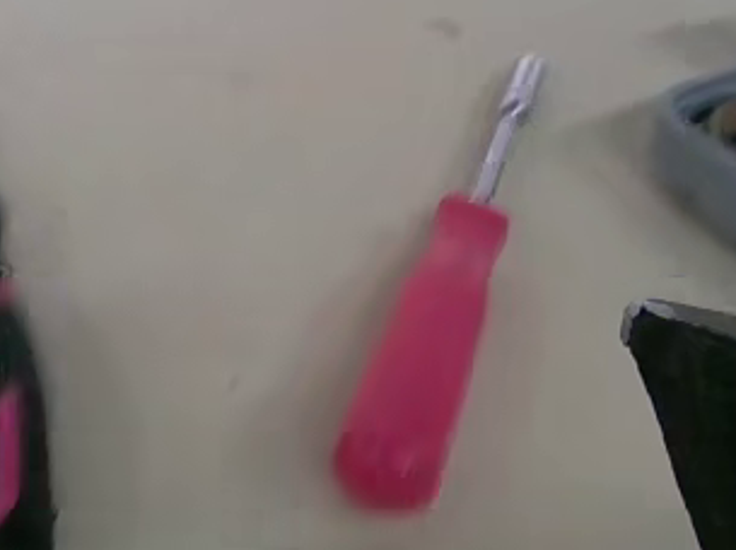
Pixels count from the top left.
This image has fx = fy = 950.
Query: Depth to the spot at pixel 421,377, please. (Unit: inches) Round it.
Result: 8 inches
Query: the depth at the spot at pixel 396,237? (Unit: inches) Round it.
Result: 10 inches
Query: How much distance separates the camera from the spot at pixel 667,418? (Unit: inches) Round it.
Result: 4 inches
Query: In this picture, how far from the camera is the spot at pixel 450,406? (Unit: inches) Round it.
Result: 8 inches
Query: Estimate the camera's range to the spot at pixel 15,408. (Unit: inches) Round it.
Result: 7 inches
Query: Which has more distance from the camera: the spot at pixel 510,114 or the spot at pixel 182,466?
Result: The spot at pixel 510,114
